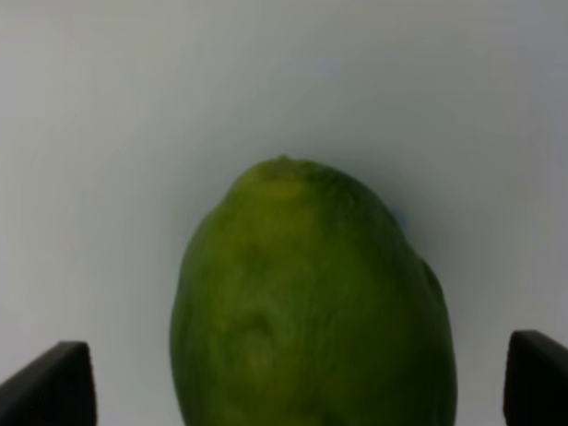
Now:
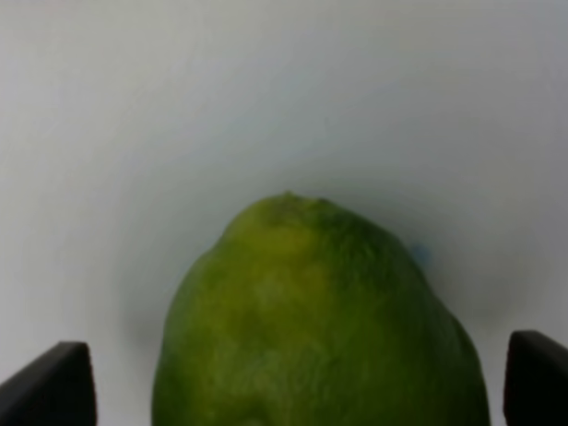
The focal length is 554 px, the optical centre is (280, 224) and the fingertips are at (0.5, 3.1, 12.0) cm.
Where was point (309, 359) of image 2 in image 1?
[301, 278]
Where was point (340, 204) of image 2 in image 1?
[326, 163]
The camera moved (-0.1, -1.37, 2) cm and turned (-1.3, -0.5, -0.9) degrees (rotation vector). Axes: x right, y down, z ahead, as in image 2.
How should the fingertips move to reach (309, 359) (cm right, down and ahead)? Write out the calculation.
Same point in image 1: (301, 278)
Lens distortion: small
Corrected for the turn = (301, 278) rotated by (1.3, 0.5, 0.9) degrees = (305, 266)
Parallax in y = 266 - 359 = -93 px
Pixels from centre = 266 - 224 = 42 px
Depth = (focal length * move down - pixels from centre * move ahead) / parallax = (554 * (-1.37) - 42 * 2) / (-93) = (-758.98 - 84) / (-93) = -842.98 / (-93) = 9.1 cm
Right of the camera = (x - centre x) * depth / focal length = (309 - 280) * 9.1 / 554 = 0.5 cm
Down from the camera = (y - centre y) * depth / focal length = (359 - 224) * 9.1 / 554 = 2.2 cm
From the fingertips = (right, down, depth) - fingertips = (0.5, 2.2, 9.1) - (0.5, 3.1, 12.0) = (0.0, -0.9, -2.9) cm
If I closed now, would that point be between the fingertips? no
